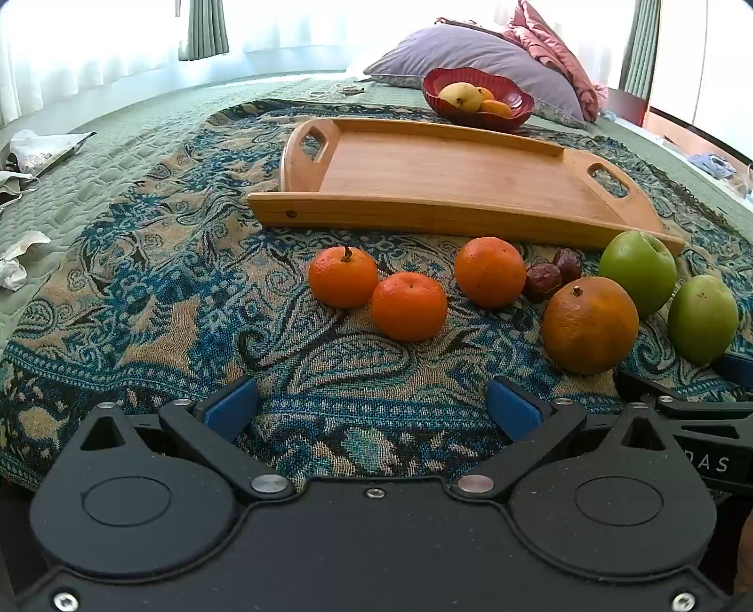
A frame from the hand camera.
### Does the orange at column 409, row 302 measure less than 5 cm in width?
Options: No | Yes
Yes

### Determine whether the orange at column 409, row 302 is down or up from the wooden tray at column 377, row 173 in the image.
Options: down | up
down

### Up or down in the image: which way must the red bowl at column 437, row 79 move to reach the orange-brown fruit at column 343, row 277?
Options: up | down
down

